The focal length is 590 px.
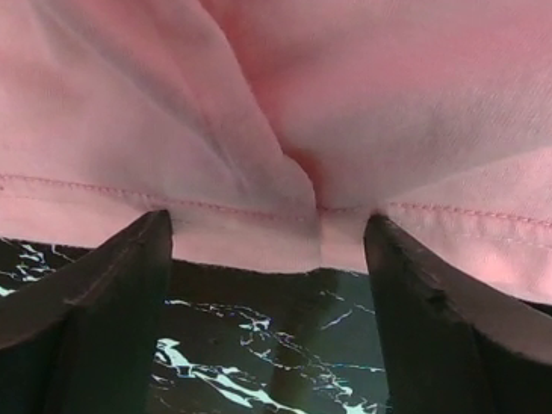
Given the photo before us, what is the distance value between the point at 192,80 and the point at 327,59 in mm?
27

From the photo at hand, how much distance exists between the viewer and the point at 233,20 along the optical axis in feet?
0.370

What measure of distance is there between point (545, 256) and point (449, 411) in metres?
0.061

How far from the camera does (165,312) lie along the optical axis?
210 millimetres

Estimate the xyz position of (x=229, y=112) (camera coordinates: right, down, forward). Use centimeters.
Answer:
(-1.0, -2.0, 12.1)

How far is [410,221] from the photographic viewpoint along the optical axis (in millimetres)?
137

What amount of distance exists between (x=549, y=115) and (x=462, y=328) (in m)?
0.049

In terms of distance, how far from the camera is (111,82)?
0.405ft

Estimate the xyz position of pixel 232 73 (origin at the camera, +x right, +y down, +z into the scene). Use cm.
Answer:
(-0.9, -2.7, 11.5)

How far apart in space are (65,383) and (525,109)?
88 millimetres

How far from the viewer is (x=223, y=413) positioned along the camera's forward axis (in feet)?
0.861

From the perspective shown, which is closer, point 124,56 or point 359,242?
point 124,56

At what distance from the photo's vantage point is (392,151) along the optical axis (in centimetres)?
12.0

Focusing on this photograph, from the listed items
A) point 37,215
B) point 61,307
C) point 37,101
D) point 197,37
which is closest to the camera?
point 61,307

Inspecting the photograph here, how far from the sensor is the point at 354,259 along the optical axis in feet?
0.502

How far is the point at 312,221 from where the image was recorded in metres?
0.141

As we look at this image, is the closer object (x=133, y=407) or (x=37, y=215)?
(x=133, y=407)

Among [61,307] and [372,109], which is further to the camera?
[372,109]

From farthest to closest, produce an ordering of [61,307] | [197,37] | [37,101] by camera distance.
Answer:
[37,101] → [197,37] → [61,307]

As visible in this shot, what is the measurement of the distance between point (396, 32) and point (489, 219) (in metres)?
0.050

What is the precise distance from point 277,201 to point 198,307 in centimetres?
7.9

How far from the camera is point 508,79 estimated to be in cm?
10.3

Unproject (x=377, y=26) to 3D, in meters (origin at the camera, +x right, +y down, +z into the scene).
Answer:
(0.019, -0.033, 0.106)
